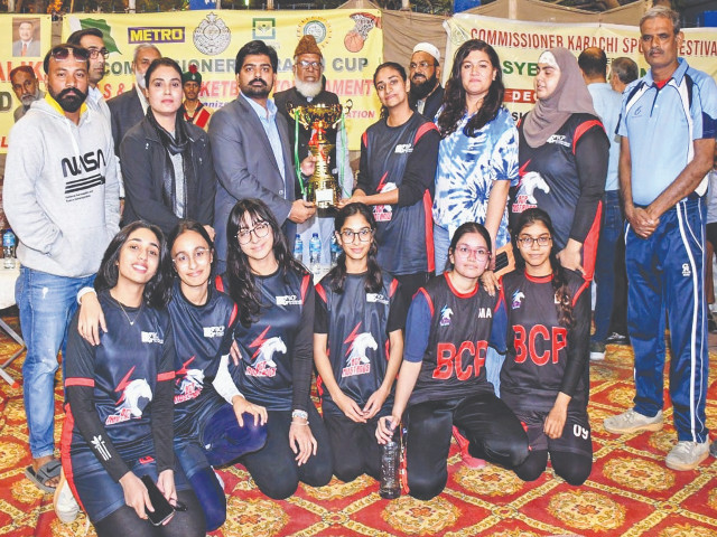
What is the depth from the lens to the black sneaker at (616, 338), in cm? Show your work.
Edge pixels: (607, 338), (629, 341)
True size across the view ≈ 18.3 cm
Size in pixels = √((629 - 607)² + (341 - 338)²) = 22 px
Focal length ≈ 750 px
Distance = focal length × true size / size in pixels = 750 × 18.3 / 22 = 623.9 cm
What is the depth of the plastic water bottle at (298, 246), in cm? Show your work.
Edge pixels: (298, 233), (298, 261)
True size across the view ≈ 18.0 cm
Size in pixels = 261 - 233 = 28 px
Distance = focal length × true size / size in pixels = 750 × 18.0 / 28 = 482.1 cm
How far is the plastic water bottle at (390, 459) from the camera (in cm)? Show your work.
Edge pixels: (397, 429), (396, 498)
True size across the view ≈ 31.8 cm
Size in pixels = √((397 - 396)² + (498 - 429)²) = 69 px
Distance = focal length × true size / size in pixels = 750 × 31.8 / 69 = 345.7 cm
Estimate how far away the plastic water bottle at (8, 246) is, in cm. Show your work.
Edge pixels: (8, 229), (9, 269)
True size across the view ≈ 26.1 cm
Size in pixels = √((9 - 8)² + (269 - 229)²) = 40 px
Distance = focal length × true size / size in pixels = 750 × 26.1 / 40 = 489.4 cm
